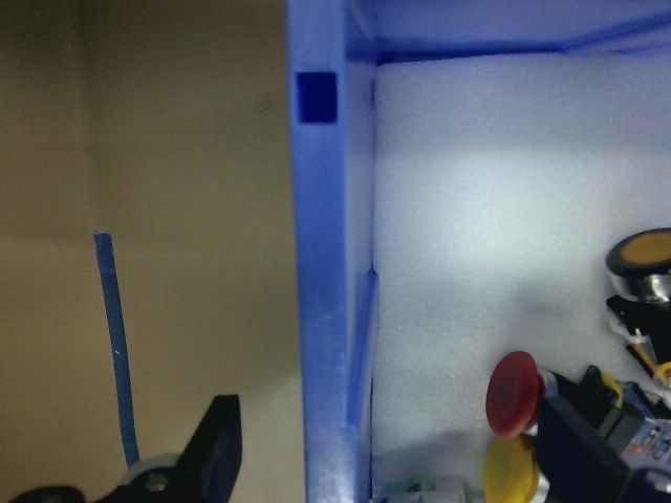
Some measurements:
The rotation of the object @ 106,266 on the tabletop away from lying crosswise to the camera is 89°.
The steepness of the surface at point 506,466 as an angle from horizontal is 82°.
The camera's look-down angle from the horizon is 72°.
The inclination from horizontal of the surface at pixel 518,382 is 78°.
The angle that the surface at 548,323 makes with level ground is 3°.
